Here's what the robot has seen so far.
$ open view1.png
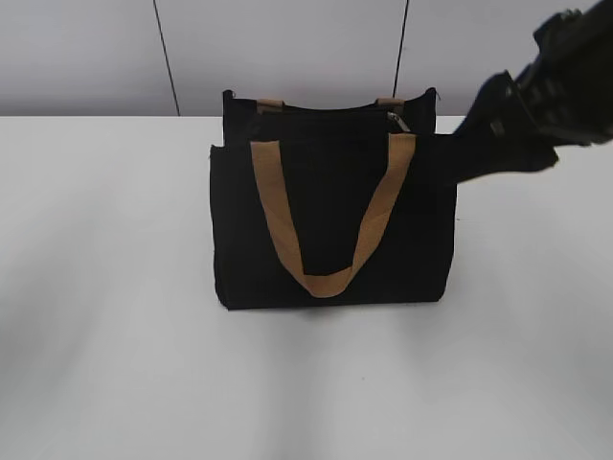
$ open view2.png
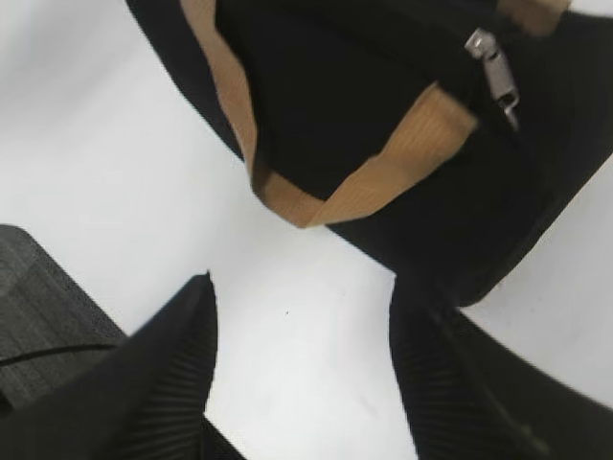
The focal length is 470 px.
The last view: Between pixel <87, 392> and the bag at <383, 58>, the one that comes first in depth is pixel <87, 392>.
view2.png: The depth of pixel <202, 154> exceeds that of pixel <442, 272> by 150mm.
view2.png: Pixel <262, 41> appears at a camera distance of 222mm.
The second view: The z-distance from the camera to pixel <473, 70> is 180mm.
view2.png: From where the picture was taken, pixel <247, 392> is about 357mm away.
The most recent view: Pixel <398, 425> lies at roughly 327mm from the camera.
